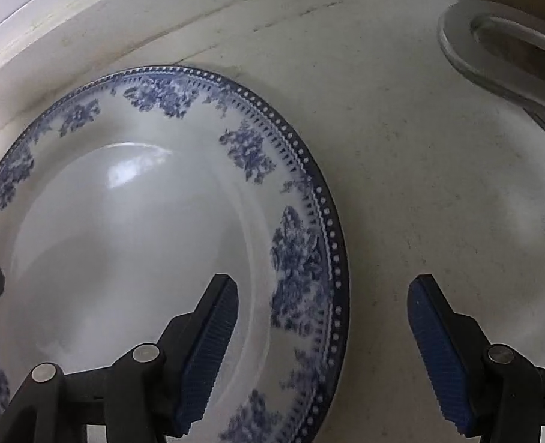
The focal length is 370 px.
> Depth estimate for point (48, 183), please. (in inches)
7.0 inches from the camera.
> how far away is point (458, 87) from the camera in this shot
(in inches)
Somewhere near 5.8 inches.
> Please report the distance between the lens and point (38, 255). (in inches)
I'd say 6.7 inches.
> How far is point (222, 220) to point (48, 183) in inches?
approx 4.3 inches
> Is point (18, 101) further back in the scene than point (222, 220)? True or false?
True.
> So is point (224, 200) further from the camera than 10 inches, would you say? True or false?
False.
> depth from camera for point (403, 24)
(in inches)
Point (403, 24) sits about 6.5 inches away.
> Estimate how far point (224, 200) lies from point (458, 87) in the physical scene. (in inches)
Estimated: 4.7 inches.
